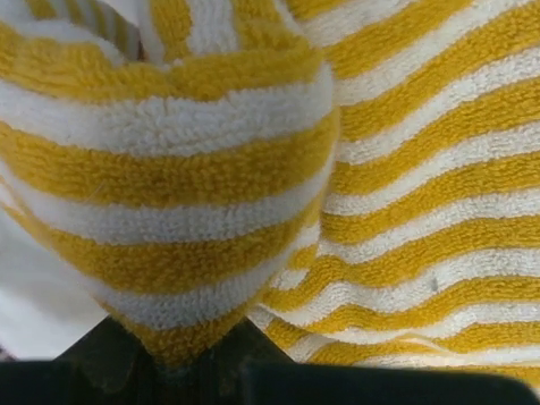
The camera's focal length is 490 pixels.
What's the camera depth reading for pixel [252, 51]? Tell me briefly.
9.0 centimeters, roughly.
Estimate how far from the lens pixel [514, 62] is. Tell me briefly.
Depth: 12.9 centimeters.
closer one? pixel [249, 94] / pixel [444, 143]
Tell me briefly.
Pixel [249, 94] sits closer.
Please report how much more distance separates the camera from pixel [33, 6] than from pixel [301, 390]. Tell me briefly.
That's about 6.1 centimeters.
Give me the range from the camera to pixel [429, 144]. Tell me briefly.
Looks like 14.1 centimeters.
